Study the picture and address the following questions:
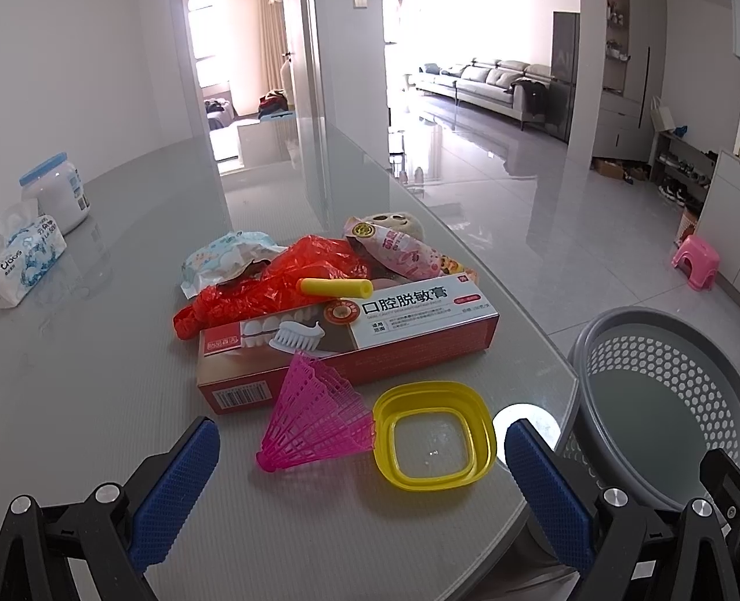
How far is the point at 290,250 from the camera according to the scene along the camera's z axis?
0.964ft

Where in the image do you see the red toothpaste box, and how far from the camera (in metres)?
(345, 339), 0.223 metres

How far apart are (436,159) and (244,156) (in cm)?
247.3

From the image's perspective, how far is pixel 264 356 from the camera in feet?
0.704

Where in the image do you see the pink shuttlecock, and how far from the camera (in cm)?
[314,426], 17.1 cm

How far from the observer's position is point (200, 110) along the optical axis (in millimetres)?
1839

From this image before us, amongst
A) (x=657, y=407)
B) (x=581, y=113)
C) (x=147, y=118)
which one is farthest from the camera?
(x=581, y=113)

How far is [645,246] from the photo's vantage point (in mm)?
1775

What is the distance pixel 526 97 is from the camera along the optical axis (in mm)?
3513

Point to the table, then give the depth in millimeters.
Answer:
(72, 397), 229 millimeters

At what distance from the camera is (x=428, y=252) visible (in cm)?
29.6

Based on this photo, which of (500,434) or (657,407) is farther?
(657,407)

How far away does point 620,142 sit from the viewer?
106.79 inches

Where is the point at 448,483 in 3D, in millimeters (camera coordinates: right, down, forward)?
(44, 101, 176)

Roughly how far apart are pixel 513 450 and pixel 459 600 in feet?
0.365

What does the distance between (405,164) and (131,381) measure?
278.2 cm

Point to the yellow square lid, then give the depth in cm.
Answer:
(435,437), 20.4 cm

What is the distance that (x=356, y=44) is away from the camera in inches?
71.23

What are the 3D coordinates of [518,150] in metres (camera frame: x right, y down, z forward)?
(1.481, -1.519, 3.123)

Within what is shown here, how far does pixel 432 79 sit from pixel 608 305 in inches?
219.67

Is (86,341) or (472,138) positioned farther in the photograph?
(472,138)
